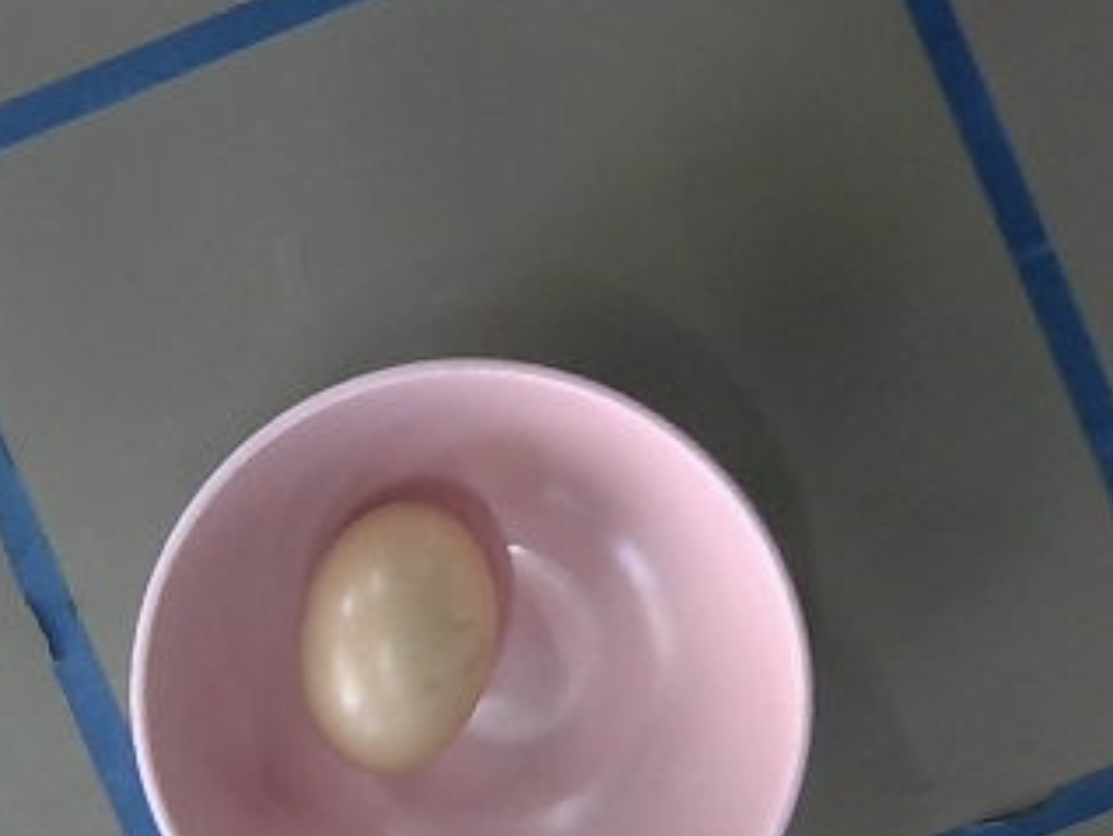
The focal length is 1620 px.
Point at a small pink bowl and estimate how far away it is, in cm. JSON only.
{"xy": [635, 834], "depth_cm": 35.3}
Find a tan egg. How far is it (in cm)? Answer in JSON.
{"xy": [404, 631], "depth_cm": 34.9}
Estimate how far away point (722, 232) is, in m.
0.371
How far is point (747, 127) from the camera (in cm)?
37.1
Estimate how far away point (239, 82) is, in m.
0.371
